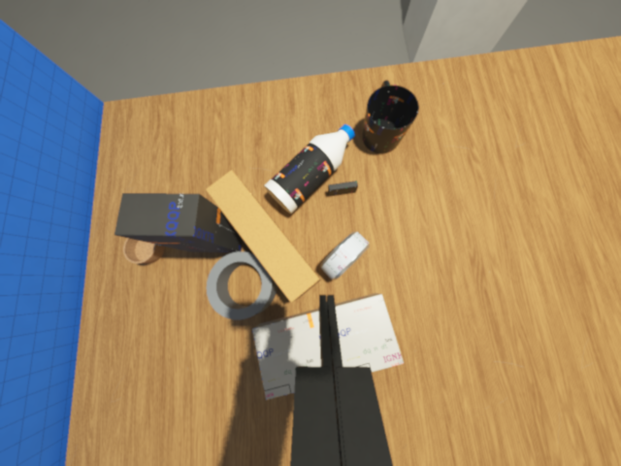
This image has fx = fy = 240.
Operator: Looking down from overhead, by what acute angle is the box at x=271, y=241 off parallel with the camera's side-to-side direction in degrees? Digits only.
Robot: 51
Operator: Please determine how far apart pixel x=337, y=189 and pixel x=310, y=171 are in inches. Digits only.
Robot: 2.4
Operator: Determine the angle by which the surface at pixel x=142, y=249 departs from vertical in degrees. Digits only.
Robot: 90
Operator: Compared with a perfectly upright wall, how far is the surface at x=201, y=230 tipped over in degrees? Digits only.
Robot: 0
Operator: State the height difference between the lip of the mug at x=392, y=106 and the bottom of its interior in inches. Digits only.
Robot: 3.2
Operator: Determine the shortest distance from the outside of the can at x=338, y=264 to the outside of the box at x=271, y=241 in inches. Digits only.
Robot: 0.5
